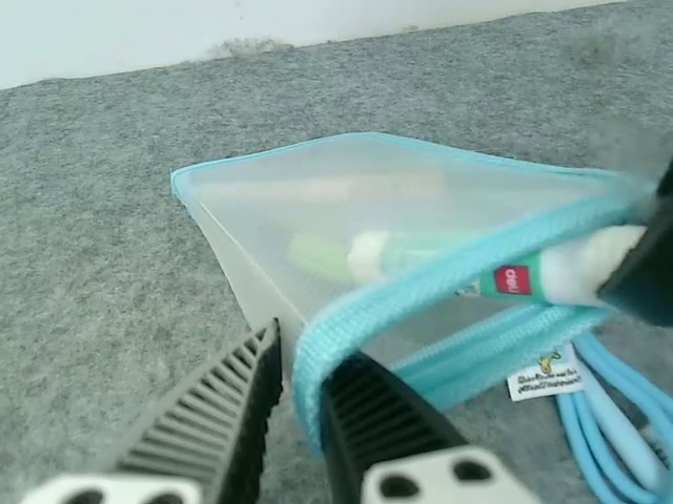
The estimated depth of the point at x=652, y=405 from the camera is 0.17m.
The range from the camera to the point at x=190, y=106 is 0.31m.
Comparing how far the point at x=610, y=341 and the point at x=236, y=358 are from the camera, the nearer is the point at x=236, y=358.
